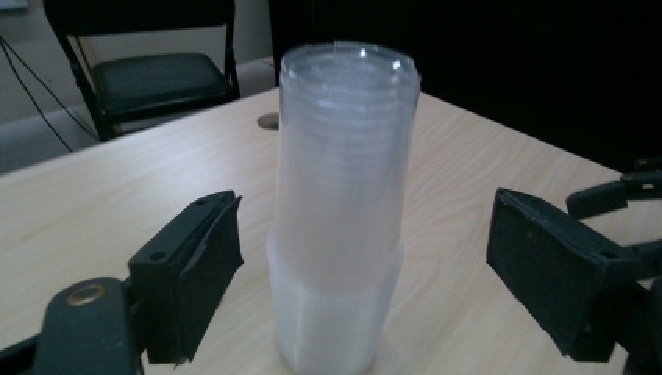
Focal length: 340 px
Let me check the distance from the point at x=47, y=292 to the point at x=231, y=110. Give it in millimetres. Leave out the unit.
305
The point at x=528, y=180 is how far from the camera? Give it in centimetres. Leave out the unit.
39.2
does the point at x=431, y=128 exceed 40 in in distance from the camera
no
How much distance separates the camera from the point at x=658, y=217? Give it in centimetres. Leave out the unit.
35.6
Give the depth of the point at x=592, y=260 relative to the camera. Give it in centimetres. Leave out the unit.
6.4
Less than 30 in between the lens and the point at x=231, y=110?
yes
